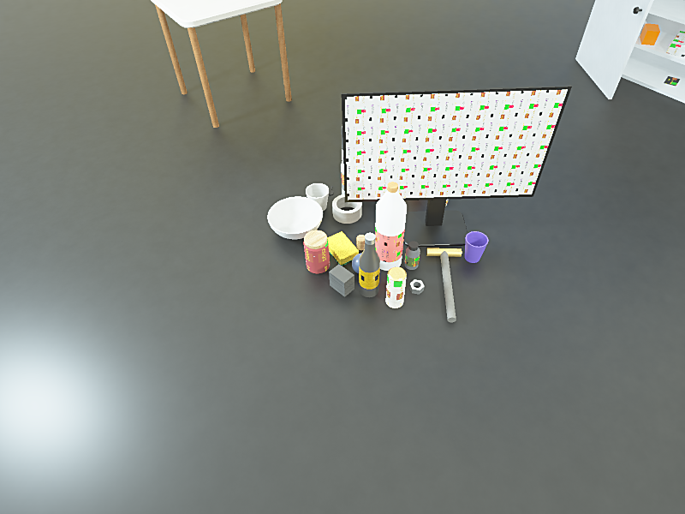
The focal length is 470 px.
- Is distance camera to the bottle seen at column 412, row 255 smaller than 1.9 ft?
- No
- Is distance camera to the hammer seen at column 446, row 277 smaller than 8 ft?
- Yes
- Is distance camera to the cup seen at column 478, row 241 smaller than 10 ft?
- Yes
